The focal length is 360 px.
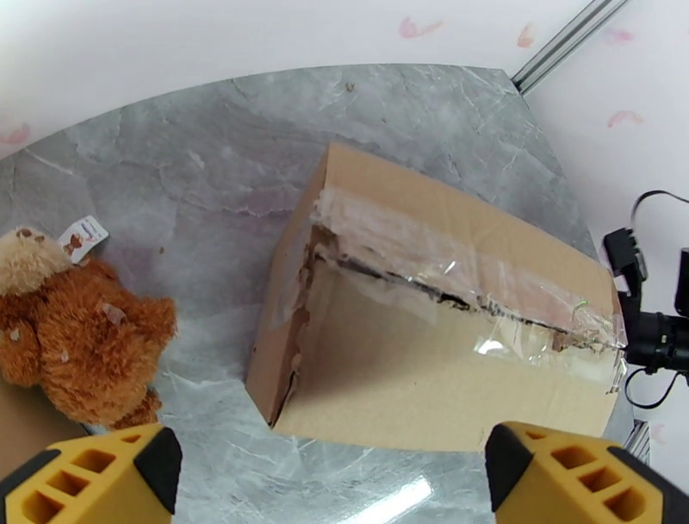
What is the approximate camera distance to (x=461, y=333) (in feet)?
0.504

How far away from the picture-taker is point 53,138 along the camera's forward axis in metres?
0.267

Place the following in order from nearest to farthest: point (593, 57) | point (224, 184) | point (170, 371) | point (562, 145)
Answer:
point (170, 371), point (224, 184), point (593, 57), point (562, 145)

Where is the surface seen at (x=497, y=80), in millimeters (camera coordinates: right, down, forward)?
(273, -319, 500)

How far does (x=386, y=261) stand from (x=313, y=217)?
3.3 cm

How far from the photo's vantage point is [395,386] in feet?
0.469

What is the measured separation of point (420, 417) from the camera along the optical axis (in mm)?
144

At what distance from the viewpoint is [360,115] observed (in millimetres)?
382

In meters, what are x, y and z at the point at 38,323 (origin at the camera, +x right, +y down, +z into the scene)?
(-0.191, 0.034, 0.166)

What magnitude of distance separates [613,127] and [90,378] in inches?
28.76

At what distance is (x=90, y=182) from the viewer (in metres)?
0.274

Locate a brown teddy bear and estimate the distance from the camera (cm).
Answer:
(77, 337), 16.8 cm

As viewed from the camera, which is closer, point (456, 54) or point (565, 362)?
point (565, 362)

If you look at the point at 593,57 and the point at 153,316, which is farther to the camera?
the point at 593,57

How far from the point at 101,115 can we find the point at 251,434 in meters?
0.348

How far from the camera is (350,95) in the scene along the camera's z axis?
38.7 cm

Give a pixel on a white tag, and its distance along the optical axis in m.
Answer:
(83, 236), 0.253 m

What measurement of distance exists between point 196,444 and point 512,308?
0.832 ft

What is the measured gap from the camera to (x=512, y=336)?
0.160 m
